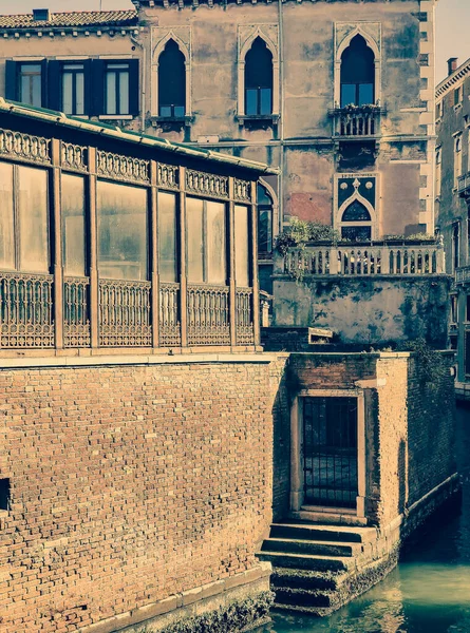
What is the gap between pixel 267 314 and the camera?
21.4 m

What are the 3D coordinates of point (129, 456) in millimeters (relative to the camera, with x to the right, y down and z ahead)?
(-1265, 1675, 11609)

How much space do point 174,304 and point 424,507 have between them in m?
7.87

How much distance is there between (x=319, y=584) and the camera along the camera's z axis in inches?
545

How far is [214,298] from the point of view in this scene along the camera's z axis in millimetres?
13758

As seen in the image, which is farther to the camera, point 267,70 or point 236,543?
point 267,70

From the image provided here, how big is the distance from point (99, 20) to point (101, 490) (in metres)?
15.5

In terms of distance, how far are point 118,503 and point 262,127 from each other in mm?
13821

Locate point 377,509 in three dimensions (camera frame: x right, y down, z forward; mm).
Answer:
(2221, 3002, 15102)

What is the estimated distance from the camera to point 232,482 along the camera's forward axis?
13430 mm

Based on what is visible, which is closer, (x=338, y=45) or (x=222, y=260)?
(x=222, y=260)

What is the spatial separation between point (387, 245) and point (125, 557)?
35.8 ft

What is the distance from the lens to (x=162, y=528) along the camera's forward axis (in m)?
12.1

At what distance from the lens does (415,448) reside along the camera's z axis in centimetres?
1780

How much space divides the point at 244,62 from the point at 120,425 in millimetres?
14030

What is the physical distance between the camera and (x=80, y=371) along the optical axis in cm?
1094

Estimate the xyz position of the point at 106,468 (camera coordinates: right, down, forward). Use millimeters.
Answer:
(-1494, 1769, 11242)

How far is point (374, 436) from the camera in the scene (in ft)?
50.0

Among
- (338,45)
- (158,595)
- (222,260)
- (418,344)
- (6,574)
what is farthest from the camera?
(338,45)

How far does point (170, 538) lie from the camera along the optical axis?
40.1 feet

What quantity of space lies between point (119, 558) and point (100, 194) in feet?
14.3

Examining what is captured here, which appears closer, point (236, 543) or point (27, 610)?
point (27, 610)

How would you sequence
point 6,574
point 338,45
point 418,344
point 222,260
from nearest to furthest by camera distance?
point 6,574 → point 222,260 → point 418,344 → point 338,45
